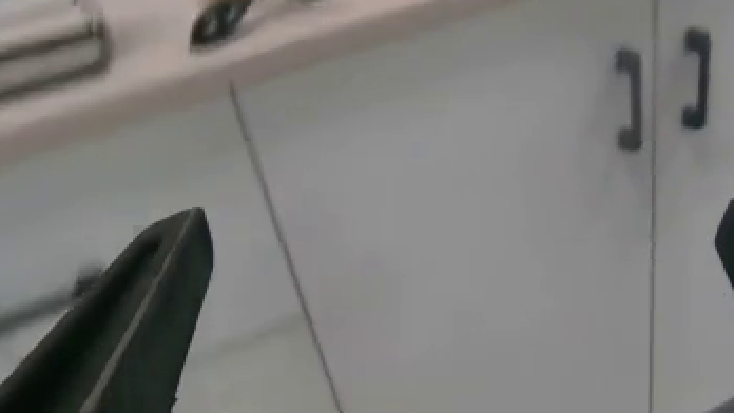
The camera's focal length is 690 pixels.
[request] Need the farther of the surface at x=669, y=207 and the surface at x=342, y=34 from the camera.
[A] the surface at x=342, y=34
[B] the surface at x=669, y=207
[reply] [B]
[request] Nearer to camera: the surface at x=625, y=108, or the surface at x=591, y=382?
[A] the surface at x=591, y=382
[B] the surface at x=625, y=108
[reply] [B]
[request] Estimate the distance between the camera and the surface at x=342, y=188.
[A] 2.848 m
[B] 0.606 m
[C] 1.015 m
[D] 1.700 m
[reply] [B]
[request] how far the surface at x=625, y=108 from the surface at x=667, y=215
[A] 0.162 m
[B] 0.329 m
[C] 0.080 m
[reply] [A]
